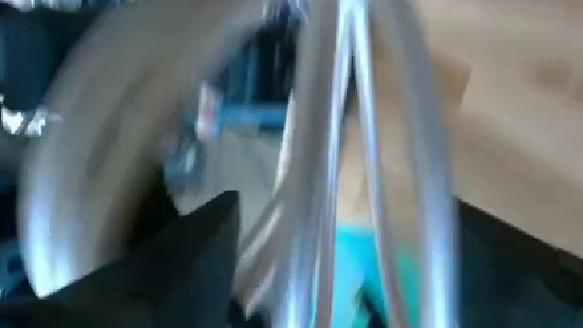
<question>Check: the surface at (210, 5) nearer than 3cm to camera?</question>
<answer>No</answer>
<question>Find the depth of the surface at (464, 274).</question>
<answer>It's about 9.2cm away.</answer>
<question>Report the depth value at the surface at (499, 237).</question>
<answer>Close to 7.9cm.</answer>
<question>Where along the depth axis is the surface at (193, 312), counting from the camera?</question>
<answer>About 7.3cm.</answer>
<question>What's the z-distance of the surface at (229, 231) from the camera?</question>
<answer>The surface at (229, 231) sits about 9.1cm away.</answer>
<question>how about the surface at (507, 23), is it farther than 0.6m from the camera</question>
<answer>No</answer>
